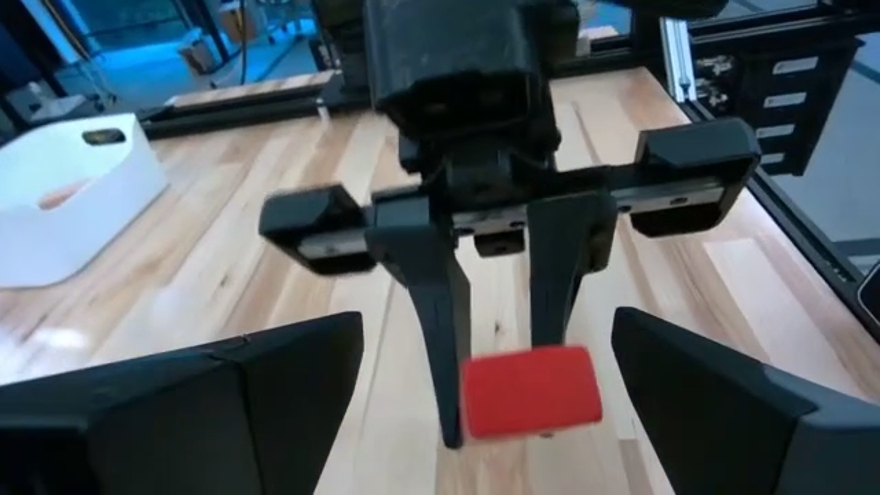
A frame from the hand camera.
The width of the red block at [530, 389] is 0.6 inches.
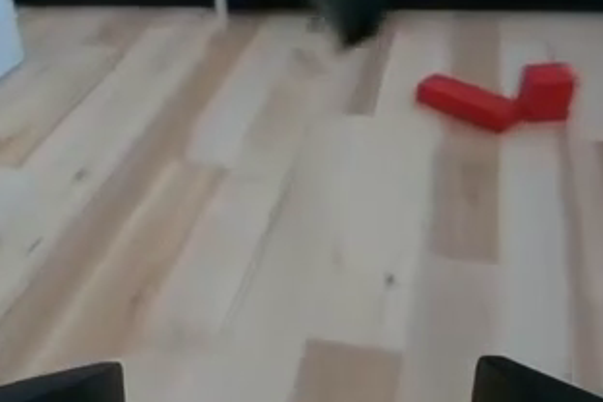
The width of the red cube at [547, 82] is 1.4 inches.
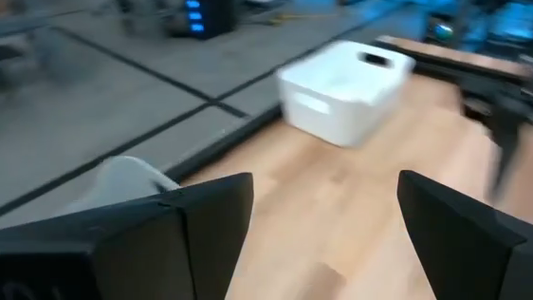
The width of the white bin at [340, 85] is 6.8 inches.
